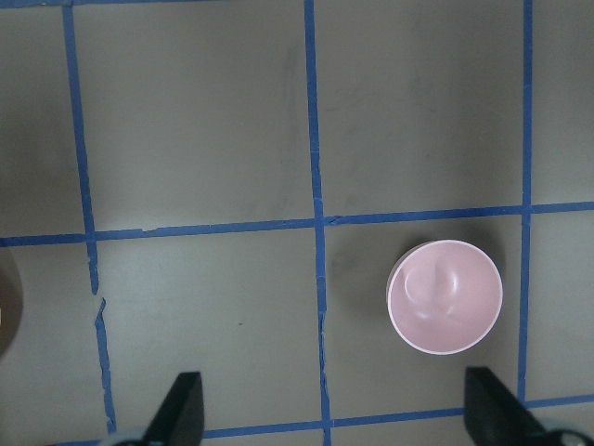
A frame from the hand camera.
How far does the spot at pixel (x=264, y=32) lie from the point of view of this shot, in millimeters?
around 436 mm
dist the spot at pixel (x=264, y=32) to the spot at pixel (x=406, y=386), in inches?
around 16.6 in
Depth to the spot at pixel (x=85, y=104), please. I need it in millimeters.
around 434 mm
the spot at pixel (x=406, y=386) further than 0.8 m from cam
nope
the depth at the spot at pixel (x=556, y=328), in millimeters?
around 507 mm
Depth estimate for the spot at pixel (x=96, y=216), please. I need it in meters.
around 0.450 m
